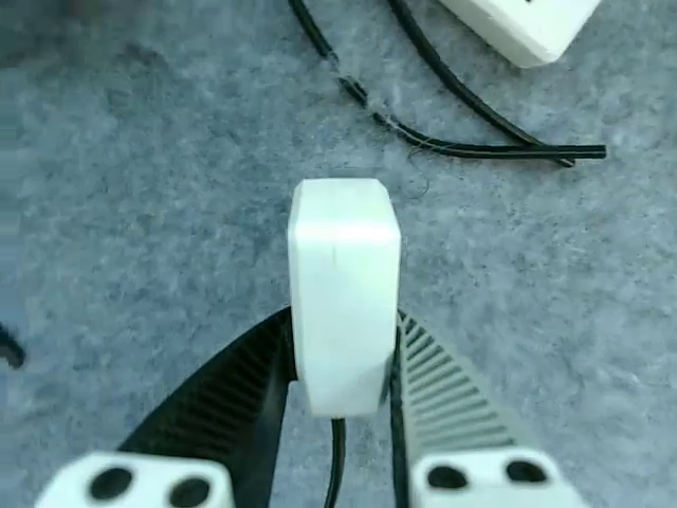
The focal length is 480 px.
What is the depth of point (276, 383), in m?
0.11
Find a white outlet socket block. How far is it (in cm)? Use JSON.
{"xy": [344, 287], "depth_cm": 10.1}
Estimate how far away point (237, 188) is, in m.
0.16
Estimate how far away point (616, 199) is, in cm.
15.6
